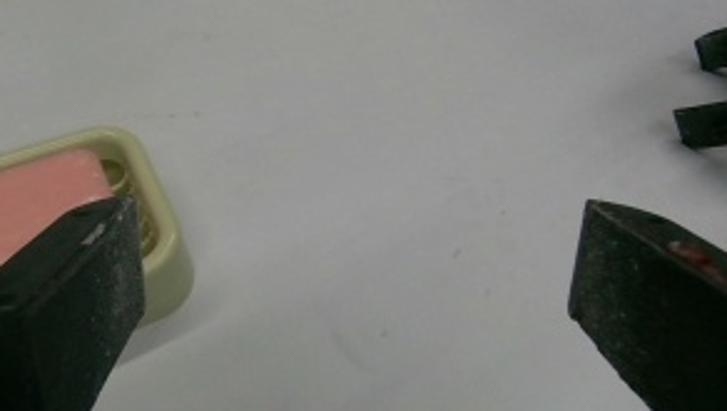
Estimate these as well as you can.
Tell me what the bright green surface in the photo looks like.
The surface isn't bright green; it is a plain, pale grey or white with a few small marks.
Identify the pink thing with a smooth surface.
A bar of soap
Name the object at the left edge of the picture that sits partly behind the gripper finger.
It is a bar of soap in a soap dish.
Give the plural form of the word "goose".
The plural of "goose" is "geese".
depth check: the point at (354, 382) beyond the point at (506, 185)?
Nope.
What is the distance between the camera and the point at (128, 46) (inches)? Tell me briefly.
About 12.3 inches.
What's the camera's distance to the dish near (163, 252) (inches)? Answer in a sentence.
It's about 7.7 inches away.
